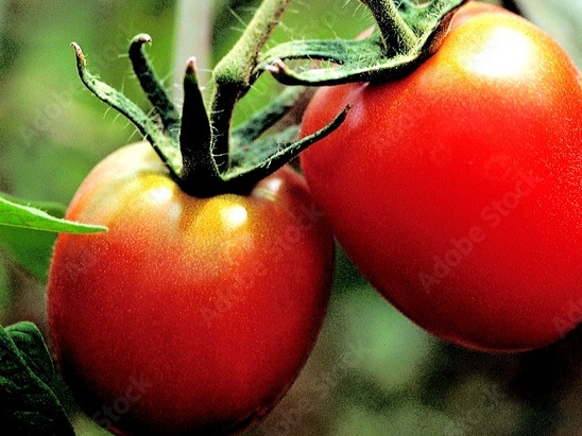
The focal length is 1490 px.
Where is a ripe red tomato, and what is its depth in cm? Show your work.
Position in the image: (471, 185)
Endpoints: (429, 60), (528, 347)
Size in the image = √((528 - 429)² + (347 - 60)²) = 304 px
True size ≈ 5.8 cm
Distance = focal length × true size / size in the image = 1490 × 5.8 / 304 = 28.4 cm
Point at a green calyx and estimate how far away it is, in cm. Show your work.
Position in the image: (198, 131)
Endpoints: (79, 73), (287, 162)
Size in the image = √((287 - 79)² + (162 - 73)²) = 226 px
True size ≈ 4.5 cm
Distance = focal length × true size / size in the image = 1490 × 4.5 / 226 = 29.7 cm
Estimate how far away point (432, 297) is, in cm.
29.3
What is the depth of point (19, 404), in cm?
26.8
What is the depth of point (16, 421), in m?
0.269
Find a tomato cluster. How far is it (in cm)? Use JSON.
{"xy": [397, 207], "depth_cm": 28.5}
